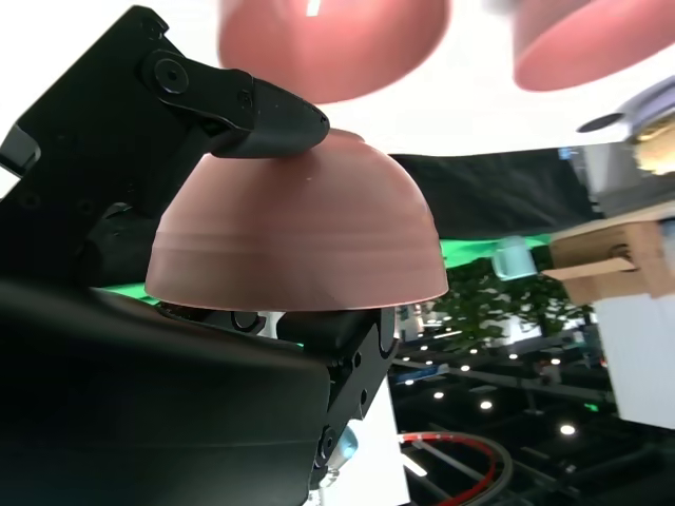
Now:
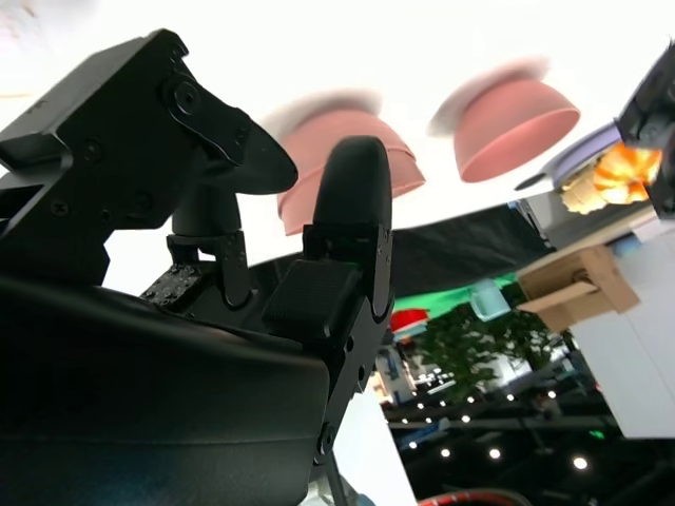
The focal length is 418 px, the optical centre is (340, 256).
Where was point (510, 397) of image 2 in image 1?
[513, 357]
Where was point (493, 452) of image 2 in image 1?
[484, 404]
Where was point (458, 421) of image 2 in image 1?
[457, 368]
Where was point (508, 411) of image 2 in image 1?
[508, 369]
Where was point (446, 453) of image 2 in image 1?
[439, 396]
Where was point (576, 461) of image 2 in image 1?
[563, 427]
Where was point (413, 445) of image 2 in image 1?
[410, 382]
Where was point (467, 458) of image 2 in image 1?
[458, 404]
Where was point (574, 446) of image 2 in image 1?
[565, 413]
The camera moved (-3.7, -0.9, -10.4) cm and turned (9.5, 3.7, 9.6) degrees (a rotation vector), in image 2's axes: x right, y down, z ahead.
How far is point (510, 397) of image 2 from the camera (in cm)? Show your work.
In image 1: (513, 357)
Lens distortion: small
With the camera's turn undone = (513, 357) rotated by (-9.5, -3.7, -9.6) degrees = (510, 400)
Parallax in y = 400 - 397 = 3 px, too small to triangulate
Estimated depth: about 531.9 cm
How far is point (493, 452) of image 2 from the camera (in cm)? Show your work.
In image 1: (484, 404)
Lens distortion: small
With the camera's turn undone = (484, 404) rotated by (-9.5, -3.7, -9.6) degrees = (493, 457)
Parallax in y = 457 - 452 = 5 px, too small to triangulate
Estimated depth: about 540.0 cm
